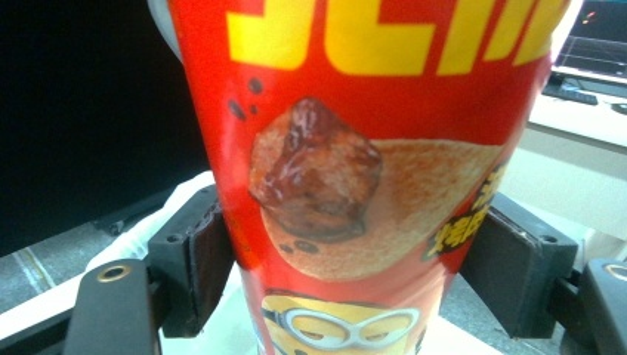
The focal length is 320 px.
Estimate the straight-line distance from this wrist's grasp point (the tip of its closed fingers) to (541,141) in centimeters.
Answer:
140.0

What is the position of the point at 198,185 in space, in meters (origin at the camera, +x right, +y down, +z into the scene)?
(-0.100, 0.006, 0.283)

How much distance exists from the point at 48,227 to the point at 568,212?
1.85 metres

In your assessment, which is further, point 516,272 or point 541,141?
point 541,141

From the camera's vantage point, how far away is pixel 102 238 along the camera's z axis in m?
1.47

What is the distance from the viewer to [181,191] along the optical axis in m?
0.28

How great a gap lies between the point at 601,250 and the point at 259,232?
70.52 inches

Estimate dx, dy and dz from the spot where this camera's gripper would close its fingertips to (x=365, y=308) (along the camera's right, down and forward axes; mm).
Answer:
(2, 19, -46)

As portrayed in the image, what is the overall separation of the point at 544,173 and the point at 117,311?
152.3 centimetres

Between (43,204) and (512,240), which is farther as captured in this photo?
(43,204)

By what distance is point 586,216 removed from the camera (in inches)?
47.93

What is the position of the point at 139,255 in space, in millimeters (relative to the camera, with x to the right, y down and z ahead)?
(-123, 55, 228)

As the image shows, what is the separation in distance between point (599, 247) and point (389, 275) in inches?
70.86

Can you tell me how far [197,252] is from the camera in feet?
0.23

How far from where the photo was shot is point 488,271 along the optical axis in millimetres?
84

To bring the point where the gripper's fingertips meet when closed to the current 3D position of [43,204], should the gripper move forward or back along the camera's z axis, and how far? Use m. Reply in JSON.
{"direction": "forward", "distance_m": 0.819}

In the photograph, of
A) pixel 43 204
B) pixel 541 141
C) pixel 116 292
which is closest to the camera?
pixel 116 292

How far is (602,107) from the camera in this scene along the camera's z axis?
126.2 centimetres

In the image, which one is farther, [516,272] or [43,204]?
[43,204]

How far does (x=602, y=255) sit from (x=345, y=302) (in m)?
1.73

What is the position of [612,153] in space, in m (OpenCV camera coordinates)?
(1.033, -0.087, 1.094)

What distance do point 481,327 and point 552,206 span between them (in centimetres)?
56.7

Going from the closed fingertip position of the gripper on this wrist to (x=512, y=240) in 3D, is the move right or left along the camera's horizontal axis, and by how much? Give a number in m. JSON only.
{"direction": "right", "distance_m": 0.038}

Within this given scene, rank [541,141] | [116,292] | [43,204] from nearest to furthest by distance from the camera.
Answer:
[116,292], [43,204], [541,141]

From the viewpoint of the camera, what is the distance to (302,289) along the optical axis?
0.07m

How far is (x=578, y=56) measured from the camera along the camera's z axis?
5.093 ft

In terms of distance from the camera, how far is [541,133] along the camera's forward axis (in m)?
1.20
